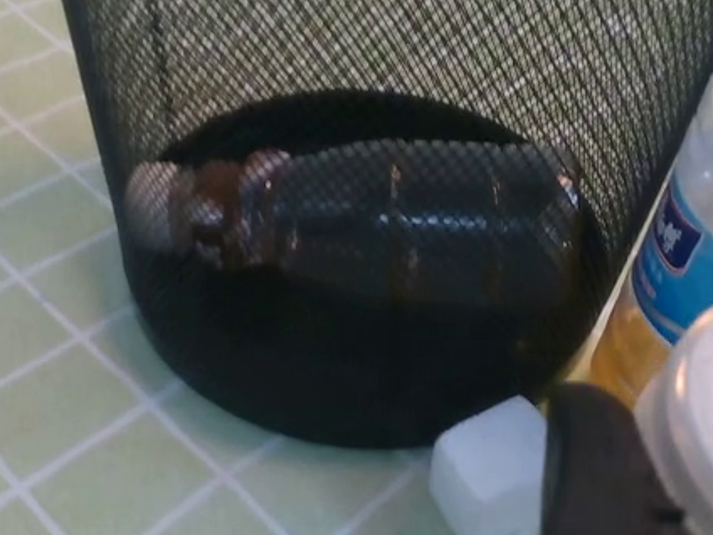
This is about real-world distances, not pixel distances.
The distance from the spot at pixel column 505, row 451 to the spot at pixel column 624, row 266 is 7.7 cm.
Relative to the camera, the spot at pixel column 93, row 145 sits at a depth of 43.7 cm.
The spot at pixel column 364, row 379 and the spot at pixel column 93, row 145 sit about 18.4 cm from each other.
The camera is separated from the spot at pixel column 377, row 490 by 32.6 cm.
